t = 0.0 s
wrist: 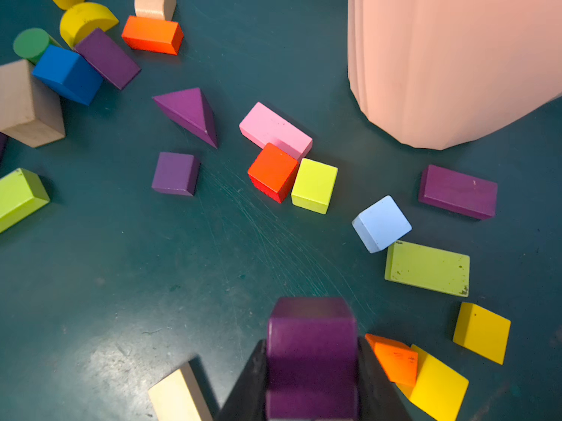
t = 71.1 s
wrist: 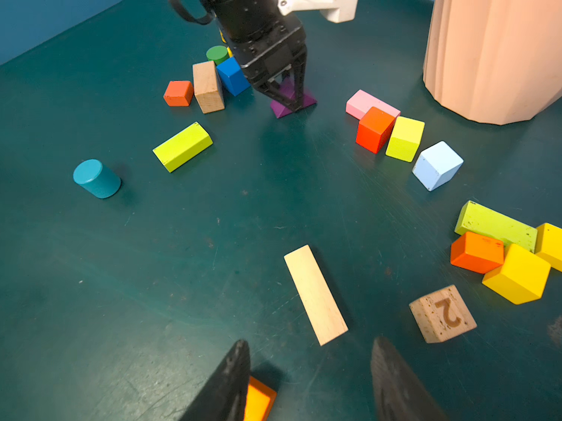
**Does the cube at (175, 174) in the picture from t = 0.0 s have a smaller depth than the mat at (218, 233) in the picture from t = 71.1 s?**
yes

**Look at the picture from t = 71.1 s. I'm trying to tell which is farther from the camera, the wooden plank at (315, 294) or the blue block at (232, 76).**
the blue block

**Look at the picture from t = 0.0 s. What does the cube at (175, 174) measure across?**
about 1.3 in

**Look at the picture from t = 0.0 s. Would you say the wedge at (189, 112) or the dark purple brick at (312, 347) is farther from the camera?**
the wedge

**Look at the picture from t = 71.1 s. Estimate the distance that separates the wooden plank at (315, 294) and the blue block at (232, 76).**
about 11.1 in

